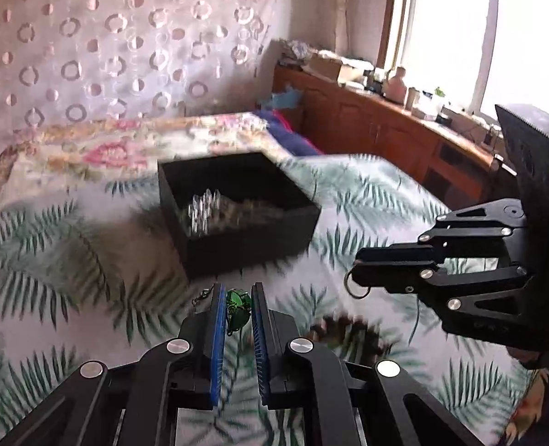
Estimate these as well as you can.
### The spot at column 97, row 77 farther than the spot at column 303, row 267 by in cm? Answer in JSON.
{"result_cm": 118.1}

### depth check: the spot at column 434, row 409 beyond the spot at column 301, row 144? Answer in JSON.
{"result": false}

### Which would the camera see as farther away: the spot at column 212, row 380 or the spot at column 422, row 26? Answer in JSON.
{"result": "spot at column 422, row 26"}

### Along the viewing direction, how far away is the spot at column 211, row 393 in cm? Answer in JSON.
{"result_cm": 6.6}

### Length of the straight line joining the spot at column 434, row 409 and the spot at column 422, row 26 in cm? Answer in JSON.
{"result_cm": 224.4}

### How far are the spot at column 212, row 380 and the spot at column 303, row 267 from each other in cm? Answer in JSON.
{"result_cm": 21.1}

